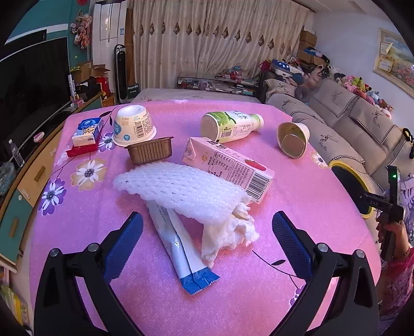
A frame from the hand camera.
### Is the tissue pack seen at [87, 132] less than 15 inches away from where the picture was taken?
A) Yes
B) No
A)

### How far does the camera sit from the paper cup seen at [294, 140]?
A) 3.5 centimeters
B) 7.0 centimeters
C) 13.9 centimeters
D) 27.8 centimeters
D)

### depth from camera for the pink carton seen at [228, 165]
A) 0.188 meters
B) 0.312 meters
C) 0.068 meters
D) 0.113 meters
A)

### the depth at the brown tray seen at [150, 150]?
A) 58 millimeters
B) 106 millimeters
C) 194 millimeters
C)

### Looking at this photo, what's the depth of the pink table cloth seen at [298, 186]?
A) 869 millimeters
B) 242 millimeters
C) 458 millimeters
B)

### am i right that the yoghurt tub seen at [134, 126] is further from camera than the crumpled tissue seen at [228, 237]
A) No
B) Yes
B)

